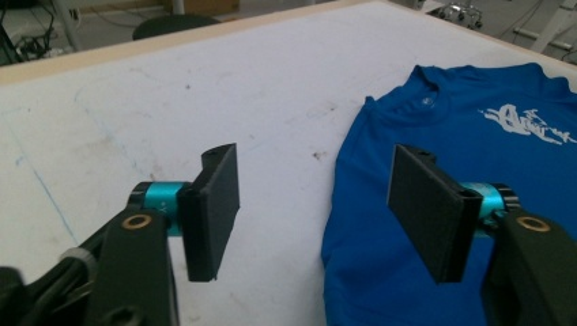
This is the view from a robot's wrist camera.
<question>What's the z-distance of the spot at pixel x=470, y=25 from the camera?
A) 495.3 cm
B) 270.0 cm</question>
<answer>B)</answer>
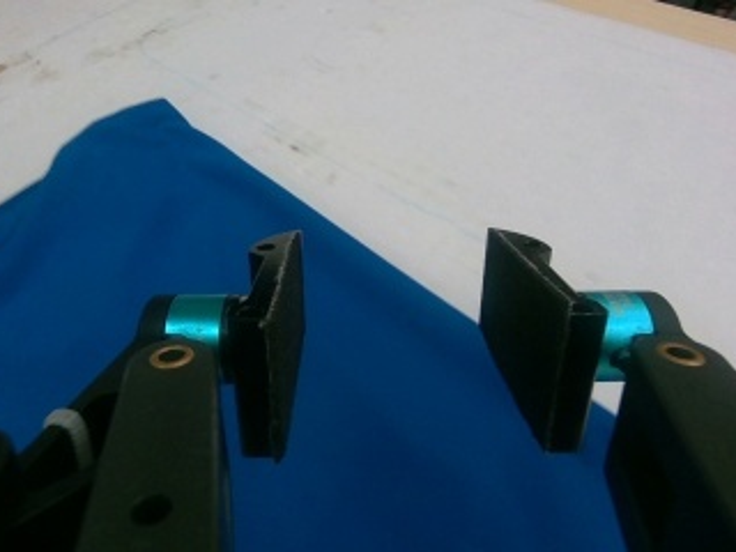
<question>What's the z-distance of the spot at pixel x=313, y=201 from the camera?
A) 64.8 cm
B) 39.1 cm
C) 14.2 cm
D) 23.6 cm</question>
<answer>D)</answer>
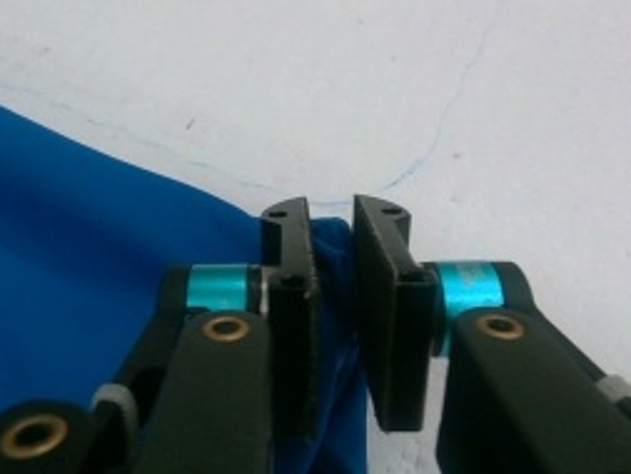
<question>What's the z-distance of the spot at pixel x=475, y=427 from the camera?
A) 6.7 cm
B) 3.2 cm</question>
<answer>A)</answer>
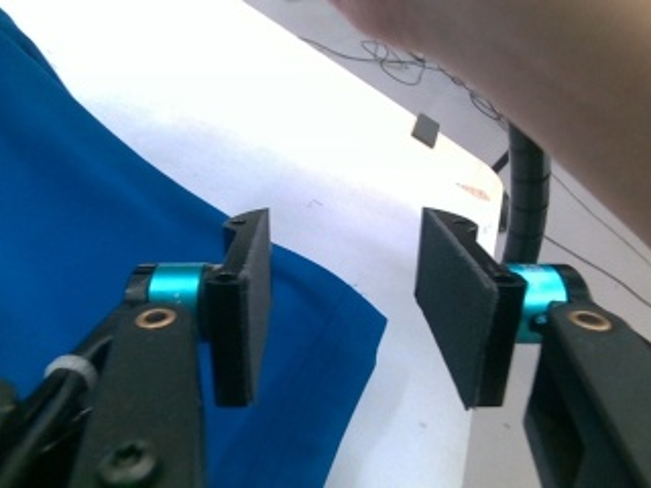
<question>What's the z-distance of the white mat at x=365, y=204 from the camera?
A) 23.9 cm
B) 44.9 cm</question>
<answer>A)</answer>
